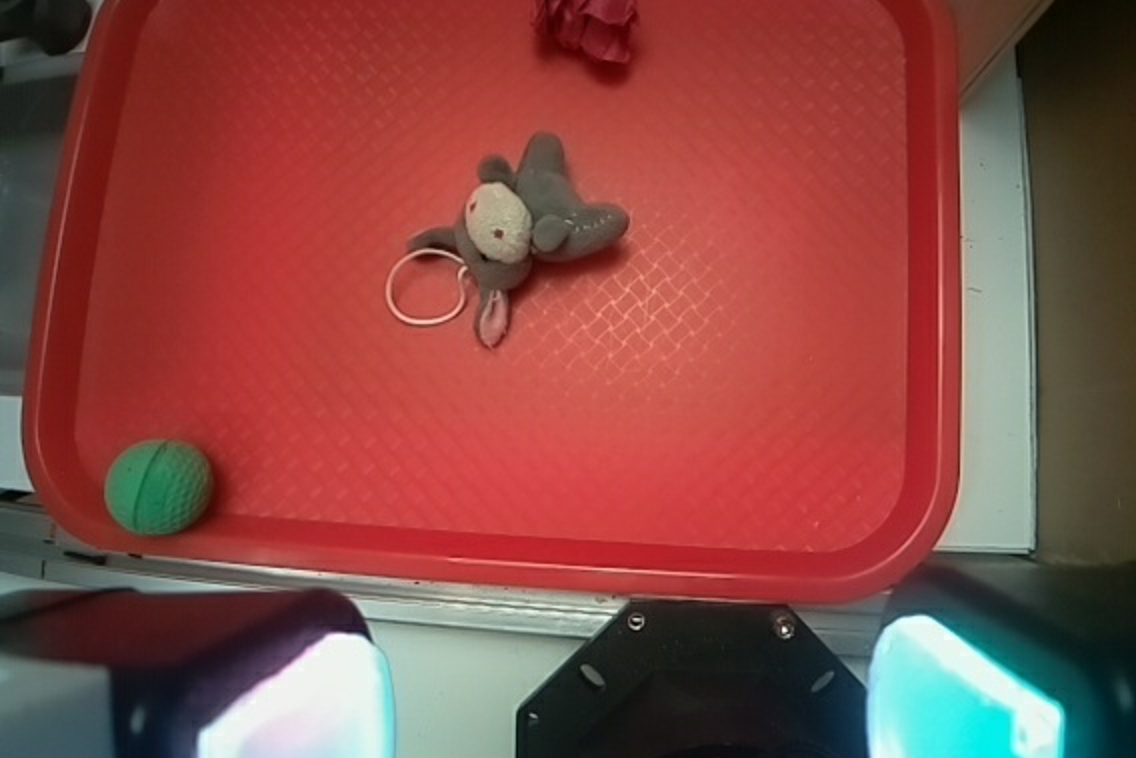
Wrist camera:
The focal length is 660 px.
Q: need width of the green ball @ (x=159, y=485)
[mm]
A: The physical width of the green ball @ (x=159, y=485) comes out to 42 millimetres.
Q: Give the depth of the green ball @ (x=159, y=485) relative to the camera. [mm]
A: The green ball @ (x=159, y=485) appears at a camera distance of 266 millimetres.
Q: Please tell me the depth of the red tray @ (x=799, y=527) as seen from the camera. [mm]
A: The range from the camera to the red tray @ (x=799, y=527) is 291 millimetres.
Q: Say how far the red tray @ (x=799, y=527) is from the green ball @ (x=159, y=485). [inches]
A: The actual distance between the red tray @ (x=799, y=527) and the green ball @ (x=159, y=485) is close to 10.8 inches.
